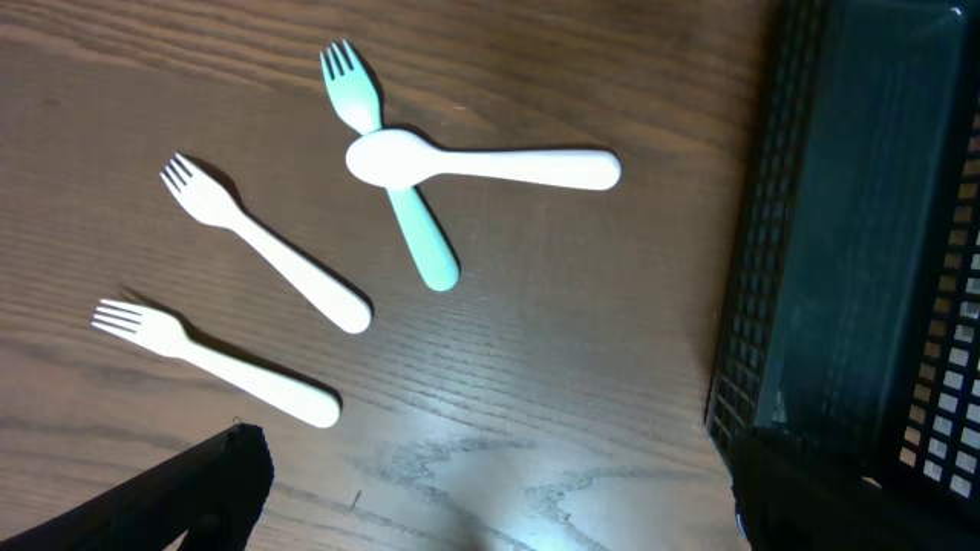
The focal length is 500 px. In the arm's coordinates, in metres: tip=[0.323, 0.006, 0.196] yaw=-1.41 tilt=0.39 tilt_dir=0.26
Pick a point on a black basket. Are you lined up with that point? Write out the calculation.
Black basket: pixel (849, 351)
Going straight down, the gripper lands at: (507, 309)
Gap right in the picture ≈ 0.198 m
Gap up in the picture ≈ -0.021 m
Picture right, in the arm's axes = (cos(yaw), sin(yaw)) = (cos(-1.41), sin(-1.41)) = (0.160, -0.987)
Picture up, in the arm's axes = (-sin(yaw), cos(yaw)) = (0.987, 0.160)
Move = gap right × picture right + gap up × picture up = 0.198 × (0.160, -0.987) + (-0.021) × (0.987, 0.160) = (0.011, -0.199) m
Goal = tip + move = (0.323, 0.006) + (0.011, -0.199) = (0.334, -0.193) m
Distance to move = √(0.011² + (-0.199)²) = 0.199 m
Lined up (within 0.02 m)? 0.199 ≥ 0.02, so no
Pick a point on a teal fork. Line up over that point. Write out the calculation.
Teal fork: pixel (352, 91)
Going straight down, the gripper lands at: (507, 309)
Gap right in the picture ≈ -0.090 m
Gap up in the picture ≈ 0.127 m
Picture right, in the arm's axes = (cos(yaw), sin(yaw)) = (cos(-1.41), sin(-1.41)) = (0.160, -0.987)
Picture up, in the arm's axes = (-sin(yaw), cos(yaw)) = (0.987, 0.160)
Move = gap right × picture right + gap up × picture up = -0.090 × (0.160, -0.987) + 0.127 × (0.987, 0.160) = (0.111, 0.109) m
Goal = tip + move = (0.323, 0.006) + (0.111, 0.109) = (0.434, 0.115) m
Distance to move = √(0.111² + 0.109²) = 0.156 m
Lined up to begin with (within 0.02 m)? 0.156 ≥ 0.02, so no
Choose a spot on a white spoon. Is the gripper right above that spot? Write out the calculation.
White spoon: pixel (392, 159)
Going straight down, the gripper lands at: (507, 309)
Gap right in the picture ≈ -0.067 m
Gap up in the picture ≈ 0.088 m
Picture right, in the arm's axes = (cos(yaw), sin(yaw)) = (cos(-1.41), sin(-1.41)) = (0.160, -0.987)
Picture up, in the arm's axes = (-sin(yaw), cos(yaw)) = (0.987, 0.160)
Move = gap right × picture right + gap up × picture up = -0.067 × (0.160, -0.987) + 0.088 × (0.987, 0.160) = (0.076, 0.080) m
Goal = tip + move = (0.323, 0.006) + (0.076, 0.080) = (0.399, 0.086) m
Distance to move = √(0.076² + 0.080²) = 0.110 m
Lined up (within 0.02 m)? 0.110 ≥ 0.02, so no
